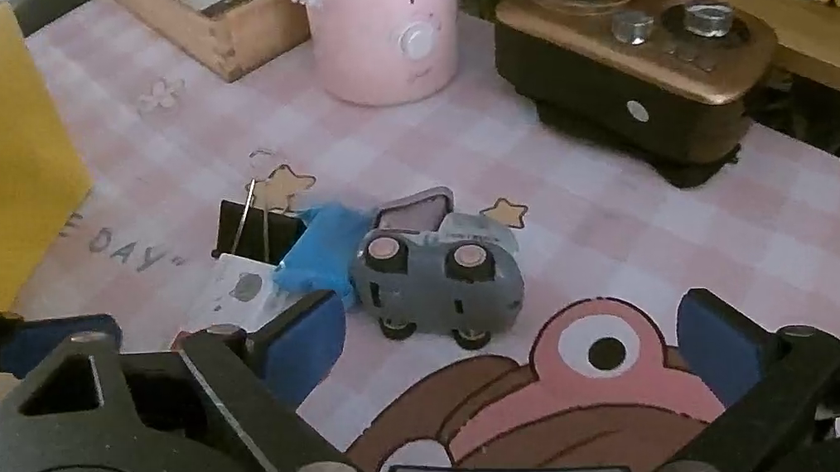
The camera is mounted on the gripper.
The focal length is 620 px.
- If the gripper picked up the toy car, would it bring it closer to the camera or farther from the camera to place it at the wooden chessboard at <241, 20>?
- farther
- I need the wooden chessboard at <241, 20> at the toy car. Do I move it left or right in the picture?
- right
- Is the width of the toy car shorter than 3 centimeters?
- no
